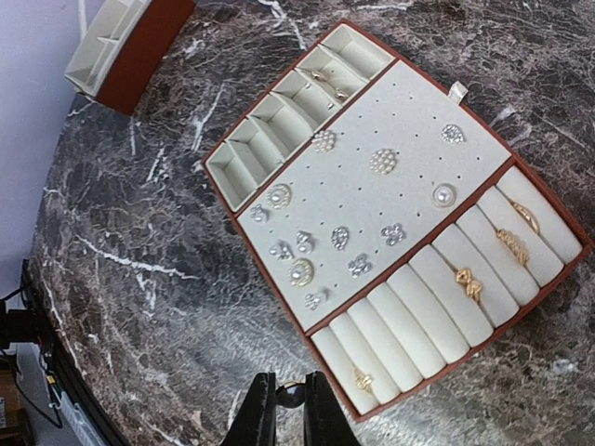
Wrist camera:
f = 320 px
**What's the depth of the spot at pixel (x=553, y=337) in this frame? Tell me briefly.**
12.3 cm from the camera.

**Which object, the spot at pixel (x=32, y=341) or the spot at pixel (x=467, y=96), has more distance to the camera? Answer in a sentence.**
The spot at pixel (x=32, y=341) sits farther back.

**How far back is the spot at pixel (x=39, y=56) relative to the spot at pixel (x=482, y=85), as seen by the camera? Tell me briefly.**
Just about 30.1 cm.

